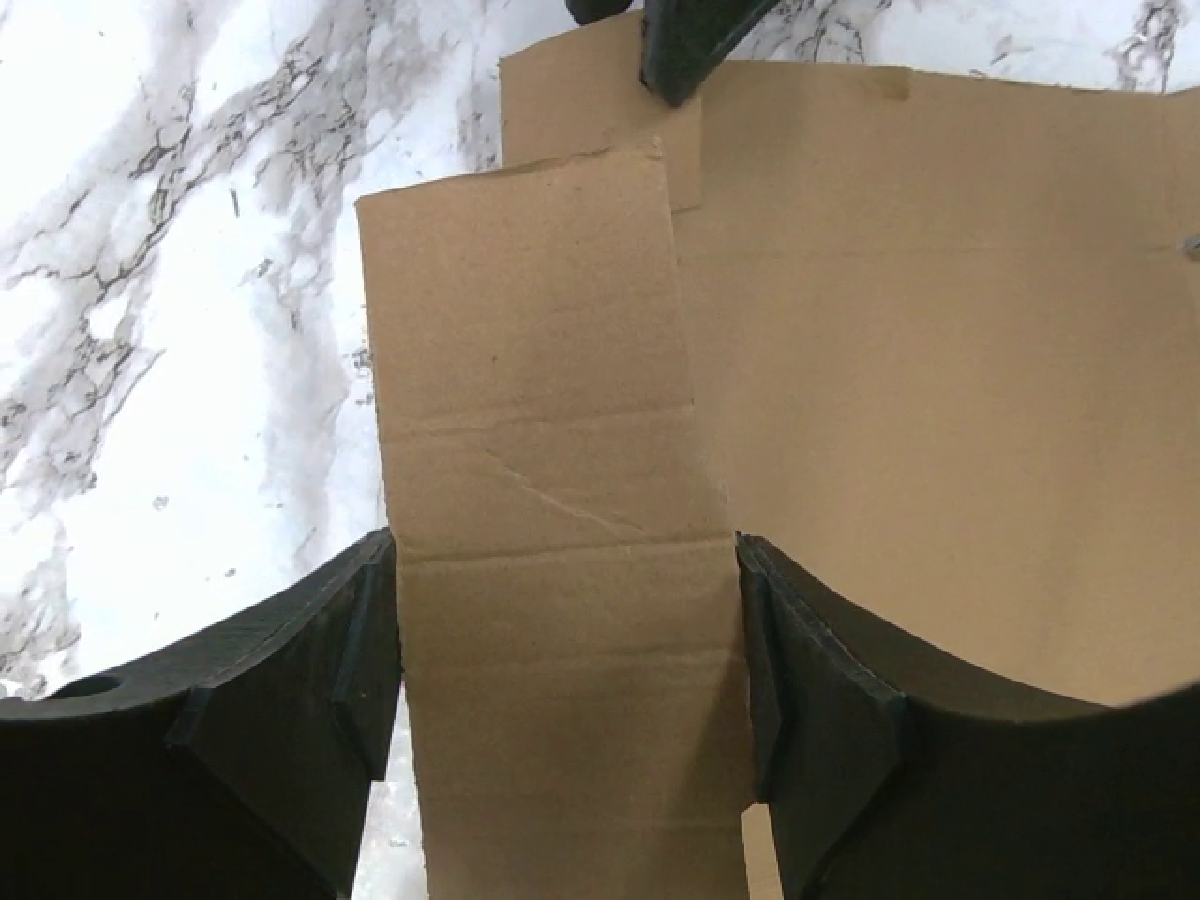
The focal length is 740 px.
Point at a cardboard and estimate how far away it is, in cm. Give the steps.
Location: (572, 614)
Opposite edges: (402, 553), (726, 519)
Size in the image = √((726 − 402)² + (553 − 519)²) = 326 px
Actual size ≈ 5.8 cm
Depth = focal length × actual size ÷ size in the image = 740 × 5.8 ÷ 326 = 13.2 cm
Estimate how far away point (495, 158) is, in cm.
24.7
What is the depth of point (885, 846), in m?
0.069
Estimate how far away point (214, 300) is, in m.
0.230
